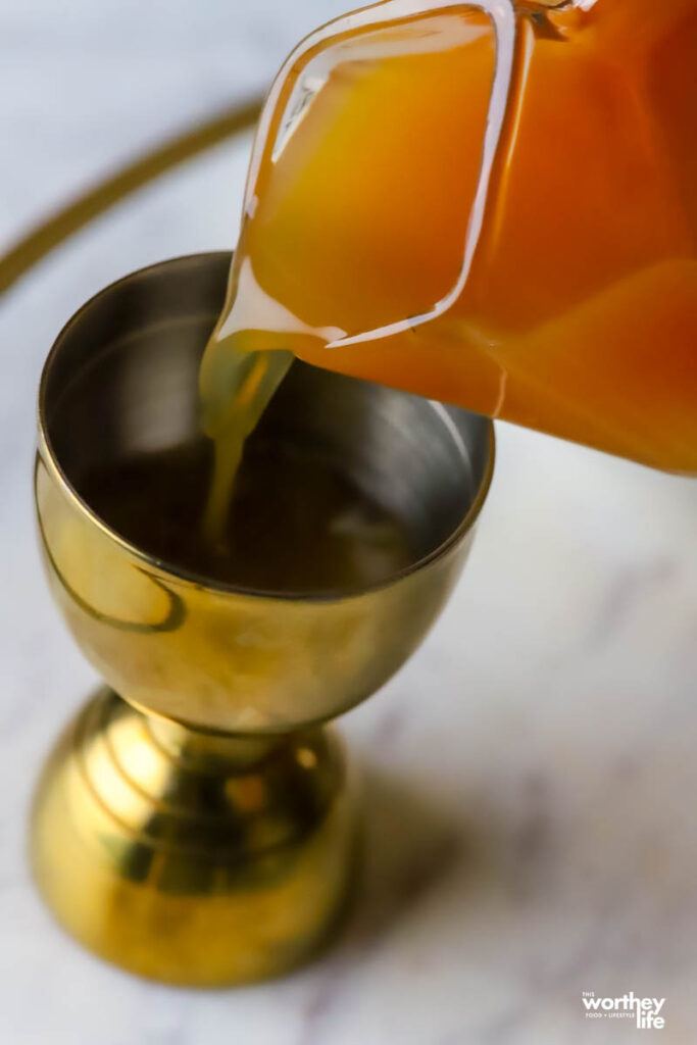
> What's nearer the camera in this picture, the cup rim at (x=188, y=574) or the cup base at (x=194, y=844)?
Of the cup base at (x=194, y=844) and the cup rim at (x=188, y=574), the one nearer the lens is the cup rim.
> How far is point (x=292, y=501) located from the cup rim at (x=188, y=574) (centimetres)?
A straight line from point (x=292, y=501) to the cup rim at (x=188, y=574) would be 4.6 centimetres long.
> What distance is point (x=246, y=535) from the camera at (centimetres)?
In this image, the depth of point (x=246, y=535) is roughly 23.0 centimetres.
> Quick one: depth of point (x=208, y=818) (centimetres)?
The z-distance from the camera to point (x=208, y=818) is 23.3 centimetres.
> What distance separates point (x=292, y=501) from the camera (centimetres)?
The camera sees point (x=292, y=501) at a depth of 23.5 centimetres.
> From where this photo was taken, how far away is point (x=140, y=876) (centimetres)?
In this image, the depth of point (x=140, y=876) is roughly 23.3 centimetres.
